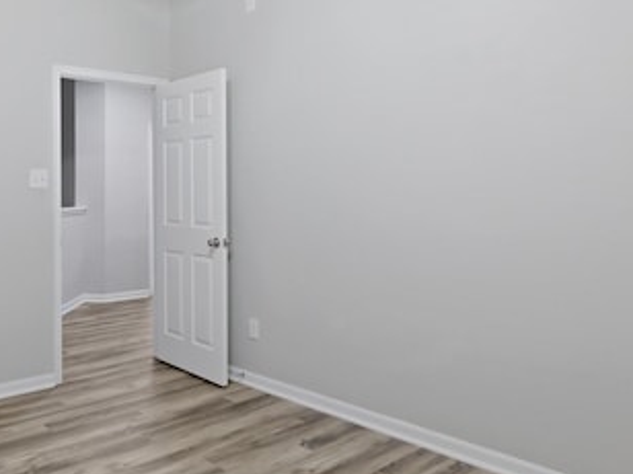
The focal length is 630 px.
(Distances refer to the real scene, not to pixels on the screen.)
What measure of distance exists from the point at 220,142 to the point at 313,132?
67 cm

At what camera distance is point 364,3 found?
3410mm

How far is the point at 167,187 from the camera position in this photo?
4.41 meters

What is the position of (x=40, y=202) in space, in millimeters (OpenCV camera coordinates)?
(-1782, -219, 3807)

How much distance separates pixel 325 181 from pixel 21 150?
6.27ft

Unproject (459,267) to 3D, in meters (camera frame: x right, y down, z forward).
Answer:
(0.65, 0.13, 3.18)

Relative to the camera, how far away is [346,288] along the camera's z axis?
11.9ft

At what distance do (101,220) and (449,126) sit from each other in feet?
15.1

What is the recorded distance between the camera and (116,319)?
590 cm

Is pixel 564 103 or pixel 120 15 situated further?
pixel 120 15

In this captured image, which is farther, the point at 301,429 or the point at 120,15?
the point at 120,15

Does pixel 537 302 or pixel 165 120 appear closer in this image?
pixel 537 302

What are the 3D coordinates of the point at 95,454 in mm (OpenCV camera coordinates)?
(-1072, 1046, 2996)

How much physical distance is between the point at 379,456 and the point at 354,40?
215 centimetres

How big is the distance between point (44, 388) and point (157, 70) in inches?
92.5

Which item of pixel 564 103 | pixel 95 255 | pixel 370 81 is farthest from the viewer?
pixel 95 255

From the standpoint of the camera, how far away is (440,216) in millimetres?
3233

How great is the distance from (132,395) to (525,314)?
2.29m

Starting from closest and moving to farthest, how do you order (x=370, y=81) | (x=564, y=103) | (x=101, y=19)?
(x=564, y=103)
(x=370, y=81)
(x=101, y=19)

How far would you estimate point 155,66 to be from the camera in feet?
14.5

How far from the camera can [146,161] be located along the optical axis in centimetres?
699

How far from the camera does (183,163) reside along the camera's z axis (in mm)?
4267

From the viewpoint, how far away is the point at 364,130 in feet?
11.4
